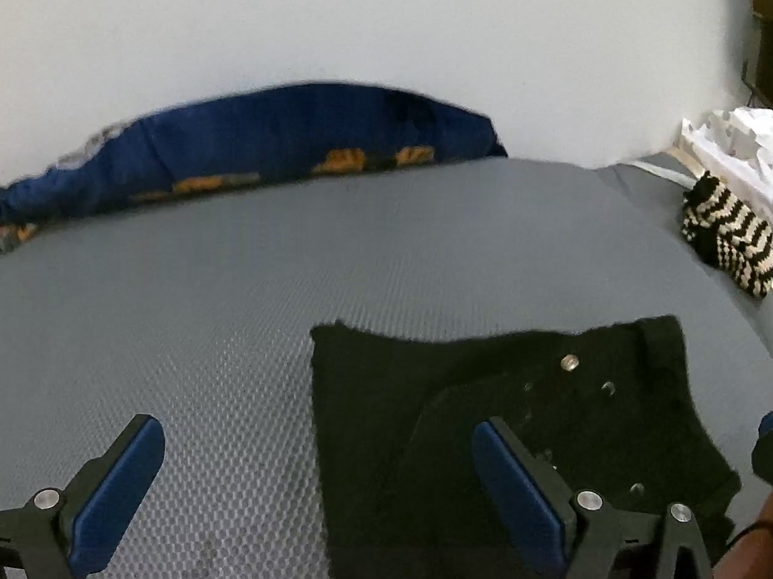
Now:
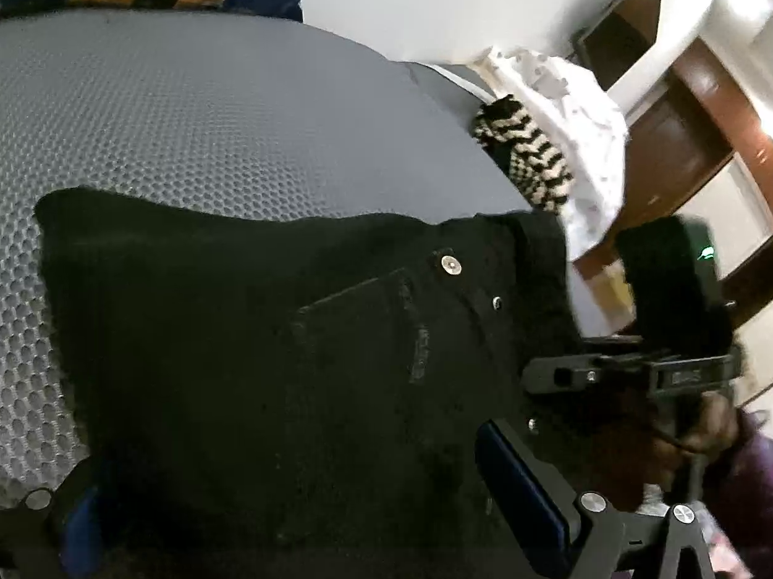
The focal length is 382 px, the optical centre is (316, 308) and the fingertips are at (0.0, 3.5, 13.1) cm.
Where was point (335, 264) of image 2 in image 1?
[479, 367]
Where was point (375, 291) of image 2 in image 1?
[504, 384]
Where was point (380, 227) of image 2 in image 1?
[521, 341]
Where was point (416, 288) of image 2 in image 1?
[539, 381]
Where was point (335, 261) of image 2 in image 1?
[480, 365]
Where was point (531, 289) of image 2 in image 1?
[652, 380]
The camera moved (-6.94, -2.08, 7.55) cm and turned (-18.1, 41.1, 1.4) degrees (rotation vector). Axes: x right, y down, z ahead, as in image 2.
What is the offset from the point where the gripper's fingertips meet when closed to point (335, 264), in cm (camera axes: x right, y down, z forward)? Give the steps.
Same point in image 1: (479, 367)
Lens distortion: too large to triangulate
Depth by eye: about 13.1 cm
Right of the camera = (x - centre x) * depth / focal length = (335 - 316) * 13.1 / 382 = 0.7 cm
Down from the camera = (y - centre y) * depth / focal length = (264 - 308) * 13.1 / 382 = -1.5 cm
Offset = (right, down, depth) - fingertips = (0.7, -1.5, 13.1) - (0.0, 3.5, 13.1) = (0.7, -5.0, 0.0) cm
If I closed now, would that point be between the fingertips? no
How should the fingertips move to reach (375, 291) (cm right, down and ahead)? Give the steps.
Same point in image 1: (504, 384)
Lens distortion: too large to triangulate
Depth by eye: about 13.2 cm
Right of the camera = (x - centre x) * depth / focal length = (375 - 316) * 13.2 / 382 = 2.0 cm
Down from the camera = (y - centre y) * depth / focal length = (291 - 308) * 13.2 / 382 = -0.6 cm
Offset = (right, down, depth) - fingertips = (2.0, -0.6, 13.2) - (0.0, 3.5, 13.1) = (2.0, -4.1, 0.1) cm
If I closed now, would that point be between the fingertips? no
